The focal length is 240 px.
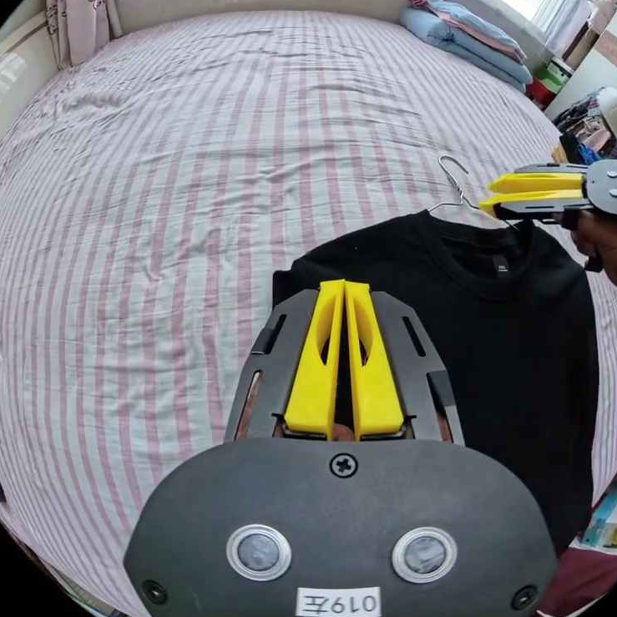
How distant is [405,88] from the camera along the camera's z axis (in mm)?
368

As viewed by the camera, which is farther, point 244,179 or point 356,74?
point 356,74

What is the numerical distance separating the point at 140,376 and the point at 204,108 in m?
0.441

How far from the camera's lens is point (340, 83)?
0.347 m

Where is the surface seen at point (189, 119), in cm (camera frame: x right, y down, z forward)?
(-22.1, -31.9, 30.2)

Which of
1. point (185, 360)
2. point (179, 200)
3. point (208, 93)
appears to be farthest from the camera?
point (208, 93)

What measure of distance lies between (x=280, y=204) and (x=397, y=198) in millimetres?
160

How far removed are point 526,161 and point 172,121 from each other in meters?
0.817

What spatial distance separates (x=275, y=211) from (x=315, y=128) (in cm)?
18.0

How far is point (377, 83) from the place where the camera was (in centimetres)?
36.1

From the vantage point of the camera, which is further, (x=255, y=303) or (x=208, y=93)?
(x=208, y=93)

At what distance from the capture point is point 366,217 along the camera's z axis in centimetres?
27.8

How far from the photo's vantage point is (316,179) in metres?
0.295

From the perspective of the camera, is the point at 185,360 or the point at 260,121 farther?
the point at 260,121

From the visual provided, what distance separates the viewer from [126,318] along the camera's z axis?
23.5 centimetres

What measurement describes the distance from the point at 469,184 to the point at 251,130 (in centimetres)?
38.1

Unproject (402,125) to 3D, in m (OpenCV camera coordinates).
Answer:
(0.166, -0.337, 0.328)

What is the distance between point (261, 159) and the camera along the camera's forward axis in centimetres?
29.7

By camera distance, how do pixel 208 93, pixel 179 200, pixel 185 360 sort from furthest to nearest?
1. pixel 208 93
2. pixel 179 200
3. pixel 185 360

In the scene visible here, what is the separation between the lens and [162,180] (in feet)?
0.901

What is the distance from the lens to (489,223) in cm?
28.8

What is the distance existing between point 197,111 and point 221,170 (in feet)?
0.595

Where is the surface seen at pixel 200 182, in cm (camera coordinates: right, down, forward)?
(-15.4, -16.9, 28.0)
